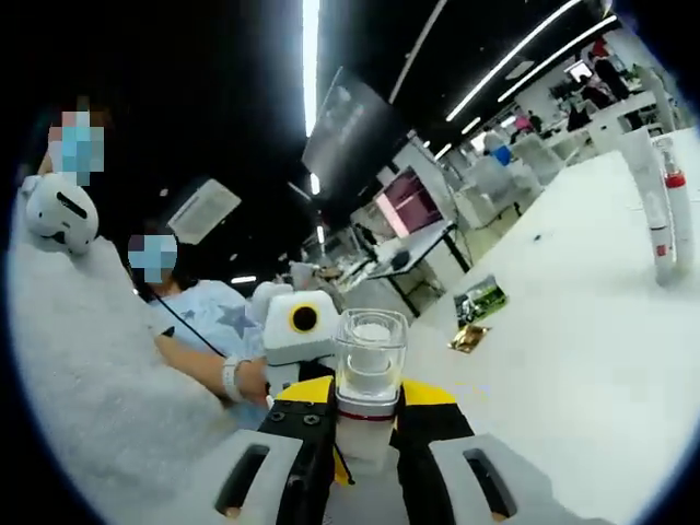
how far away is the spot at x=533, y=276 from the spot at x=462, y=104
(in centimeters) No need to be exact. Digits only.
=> 530
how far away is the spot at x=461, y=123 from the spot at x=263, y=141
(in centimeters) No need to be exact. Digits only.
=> 437
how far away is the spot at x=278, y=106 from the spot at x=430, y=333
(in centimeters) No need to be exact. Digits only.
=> 267
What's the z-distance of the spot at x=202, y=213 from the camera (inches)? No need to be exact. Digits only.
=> 86
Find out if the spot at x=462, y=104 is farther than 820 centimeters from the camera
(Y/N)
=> N
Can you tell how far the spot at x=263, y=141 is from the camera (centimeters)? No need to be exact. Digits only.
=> 227
